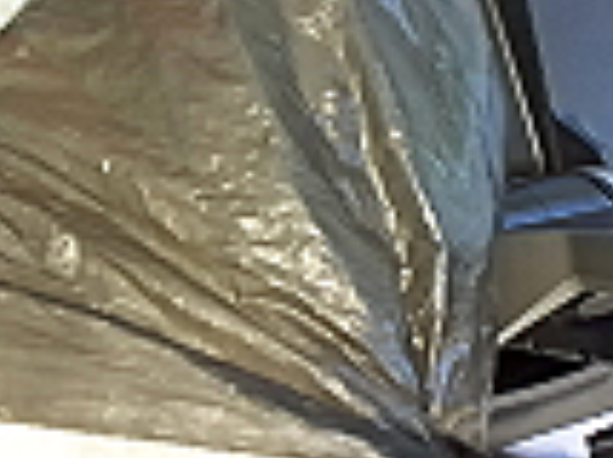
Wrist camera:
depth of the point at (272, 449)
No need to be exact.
5 inches.
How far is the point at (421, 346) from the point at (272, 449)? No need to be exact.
2 inches.
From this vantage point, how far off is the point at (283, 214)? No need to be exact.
5 inches.
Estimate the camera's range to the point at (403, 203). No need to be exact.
6 inches.
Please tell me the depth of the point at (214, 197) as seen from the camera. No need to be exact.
6 inches.
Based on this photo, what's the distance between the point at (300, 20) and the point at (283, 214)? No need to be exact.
2 inches.
